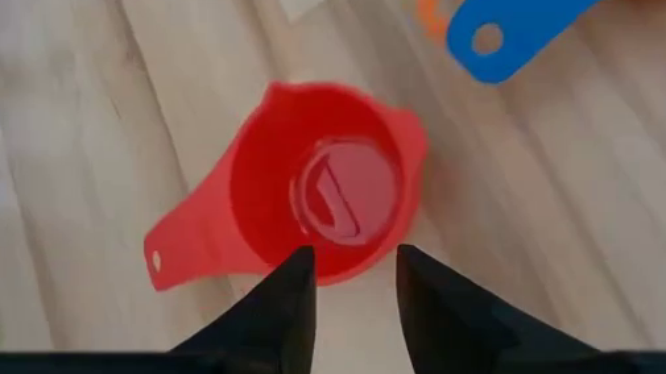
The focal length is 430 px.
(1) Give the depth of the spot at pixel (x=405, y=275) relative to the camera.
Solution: 96 mm
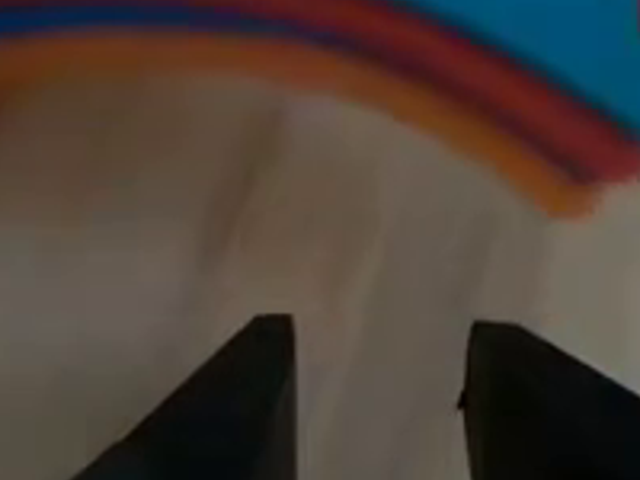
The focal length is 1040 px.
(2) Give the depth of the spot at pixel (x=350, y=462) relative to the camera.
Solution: 145 mm
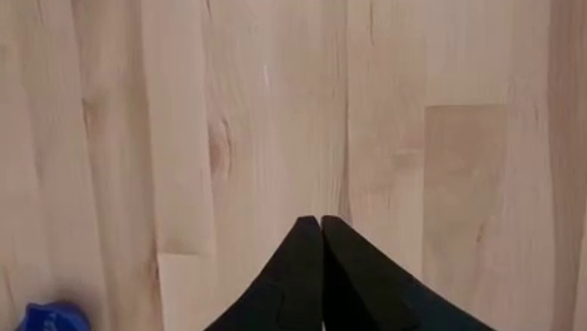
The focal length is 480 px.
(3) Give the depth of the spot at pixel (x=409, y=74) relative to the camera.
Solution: 288 mm
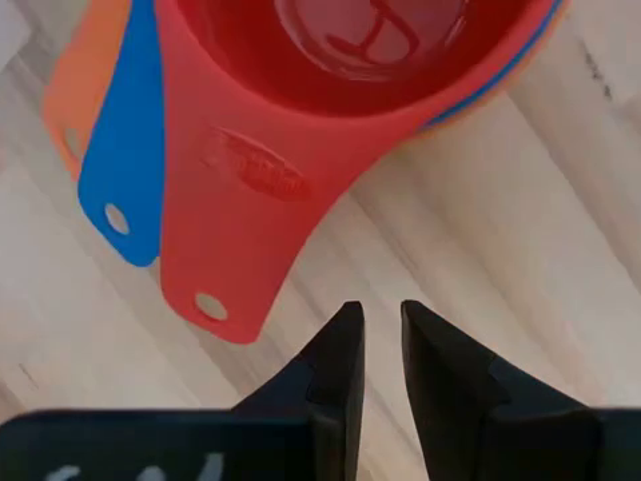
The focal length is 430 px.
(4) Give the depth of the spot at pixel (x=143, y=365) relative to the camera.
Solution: 188 mm
